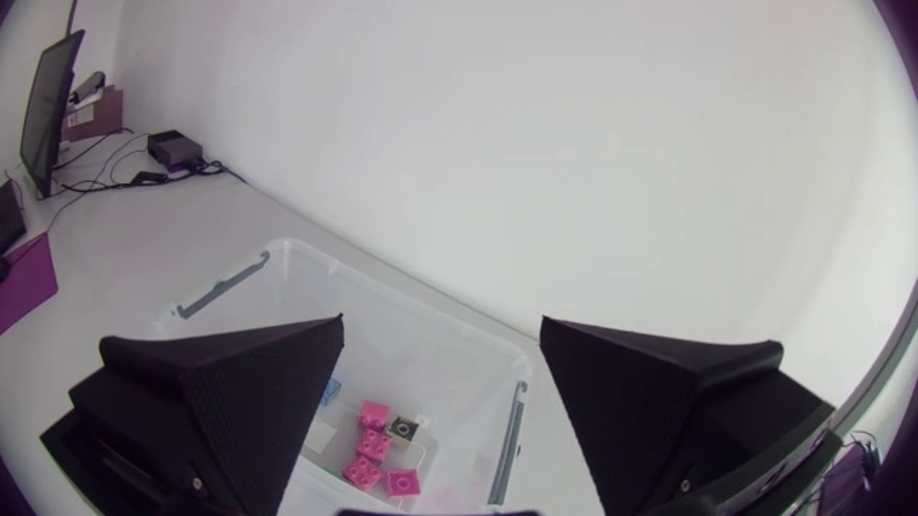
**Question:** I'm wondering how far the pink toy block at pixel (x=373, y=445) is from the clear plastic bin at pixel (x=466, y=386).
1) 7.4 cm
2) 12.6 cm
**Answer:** 2) 12.6 cm

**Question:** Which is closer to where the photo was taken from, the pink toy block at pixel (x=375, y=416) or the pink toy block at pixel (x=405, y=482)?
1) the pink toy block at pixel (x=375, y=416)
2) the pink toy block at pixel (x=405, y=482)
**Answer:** 2) the pink toy block at pixel (x=405, y=482)

